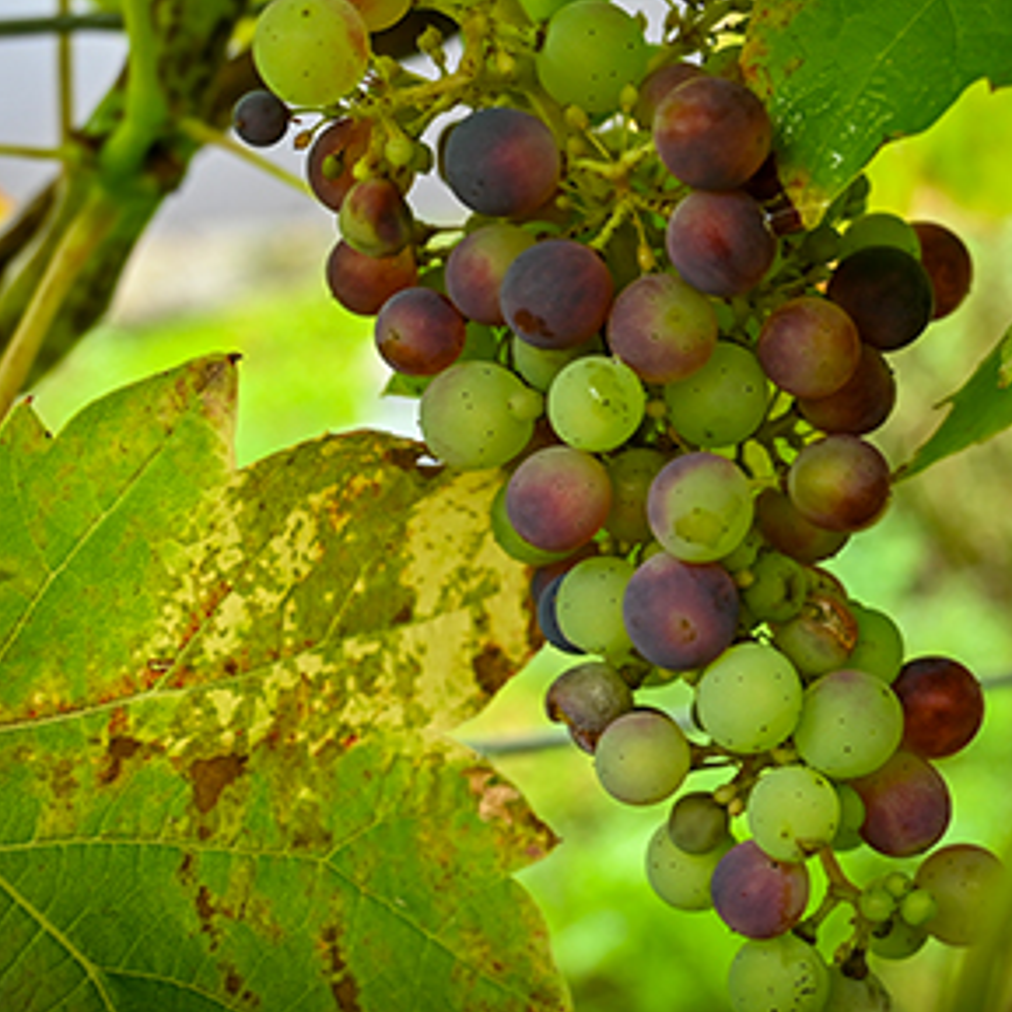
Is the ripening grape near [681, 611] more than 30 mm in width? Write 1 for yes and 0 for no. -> 0
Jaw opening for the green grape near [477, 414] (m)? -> 0.015
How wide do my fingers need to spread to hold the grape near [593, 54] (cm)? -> 1.3
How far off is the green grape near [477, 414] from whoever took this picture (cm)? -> 25.8
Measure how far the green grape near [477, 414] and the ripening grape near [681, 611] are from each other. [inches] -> 1.4
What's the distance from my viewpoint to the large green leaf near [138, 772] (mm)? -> 284
